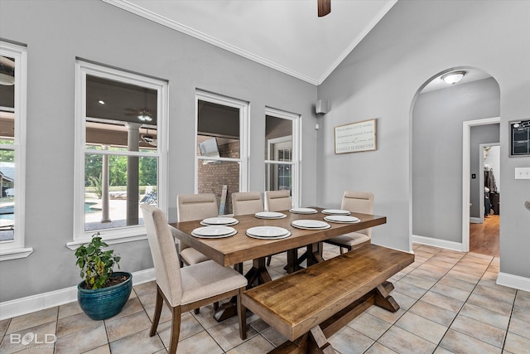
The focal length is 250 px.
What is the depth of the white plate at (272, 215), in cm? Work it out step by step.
Opposite edges: (254, 215), (286, 215)
Actual span: about 33.7 cm
Span in the image = 286 - 254 = 32 px
Distance = focal length * actual span / span in the image = 250 * 33.7 / 32 = 263.3 cm
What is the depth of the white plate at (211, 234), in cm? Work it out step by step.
Opposite edges: (192, 235), (236, 233)
Actual span: about 31.8 cm
Span in the image = sqrt((236 - 192)^2 + (235 - 233)^2) = 44 px
Distance = focal length * actual span / span in the image = 250 * 31.8 / 44 = 180.7 cm
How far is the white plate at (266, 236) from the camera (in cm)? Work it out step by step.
Opposite edges: (246, 235), (291, 234)
Actual span: about 31.5 cm
Span in the image = sqrt((291 - 246)^2 + (235 - 234)^2) = 45 px
Distance = focal length * actual span / span in the image = 250 * 31.5 / 45 = 175.0 cm
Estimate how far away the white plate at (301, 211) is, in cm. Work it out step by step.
Opposite edges: (289, 211), (317, 211)
Actual span: about 32.8 cm
Span in the image = 317 - 289 = 28 px
Distance = focal length * actual span / span in the image = 250 * 32.8 / 28 = 292.9 cm
